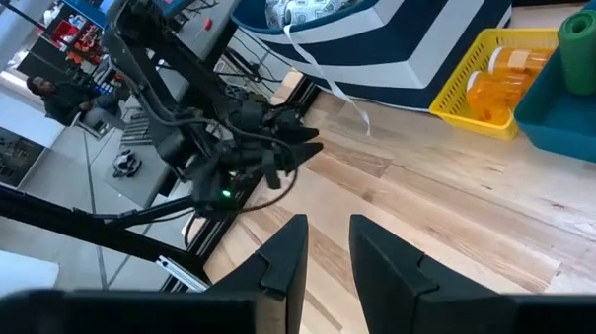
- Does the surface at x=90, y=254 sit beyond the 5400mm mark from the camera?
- No
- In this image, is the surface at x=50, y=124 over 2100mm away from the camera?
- Yes
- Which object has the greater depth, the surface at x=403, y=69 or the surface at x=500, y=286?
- The surface at x=403, y=69
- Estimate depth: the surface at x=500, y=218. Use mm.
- 399mm
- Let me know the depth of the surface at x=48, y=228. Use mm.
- 536mm
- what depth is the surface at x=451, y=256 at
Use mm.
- 414mm
